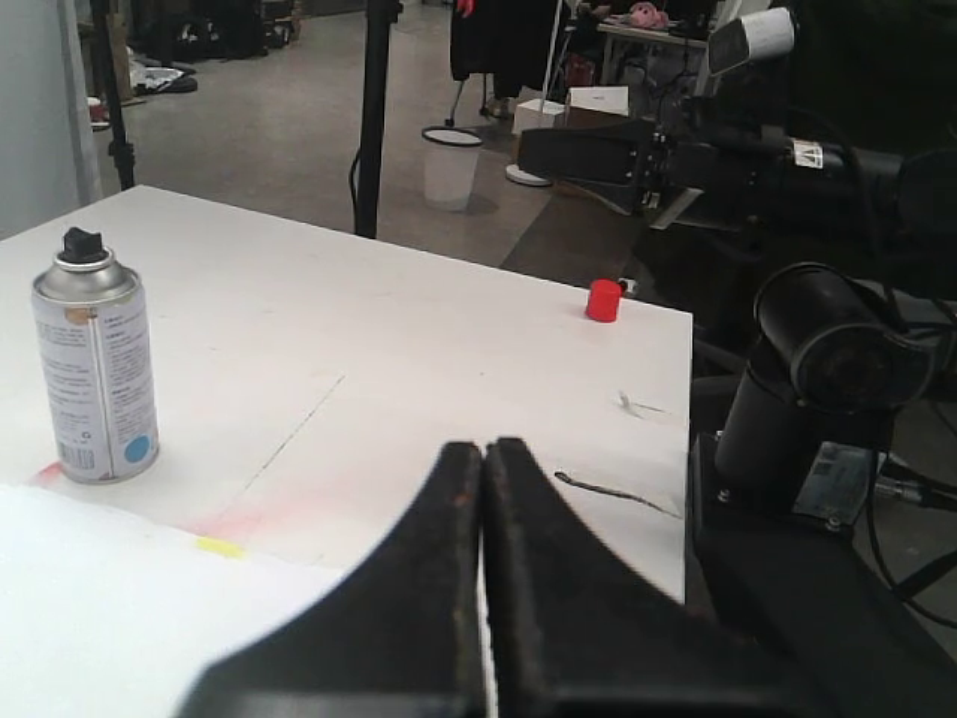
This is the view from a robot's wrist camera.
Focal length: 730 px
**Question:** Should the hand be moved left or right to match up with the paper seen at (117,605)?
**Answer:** Left

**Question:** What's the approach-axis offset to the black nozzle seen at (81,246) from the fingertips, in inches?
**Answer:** Approx. 12.0 in

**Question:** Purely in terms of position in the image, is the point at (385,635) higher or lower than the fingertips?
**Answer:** Lower

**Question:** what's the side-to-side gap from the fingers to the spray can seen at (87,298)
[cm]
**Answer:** Left 21.9 cm

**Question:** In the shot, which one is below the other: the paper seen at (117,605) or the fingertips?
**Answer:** The paper seen at (117,605)

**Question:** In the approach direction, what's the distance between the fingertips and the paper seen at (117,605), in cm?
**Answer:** Approx. 22.7 cm

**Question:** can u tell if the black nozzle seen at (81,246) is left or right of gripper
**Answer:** Left

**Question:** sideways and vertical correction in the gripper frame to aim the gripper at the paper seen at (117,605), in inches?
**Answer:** Left 7.8 in / down 8.4 in

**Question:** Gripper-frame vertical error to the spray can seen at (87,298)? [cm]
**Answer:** Down 6.0 cm

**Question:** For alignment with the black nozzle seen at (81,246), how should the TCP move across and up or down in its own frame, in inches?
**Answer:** Left 8.8 in / down 1.3 in

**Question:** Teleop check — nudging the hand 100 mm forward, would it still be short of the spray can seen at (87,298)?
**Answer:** Yes

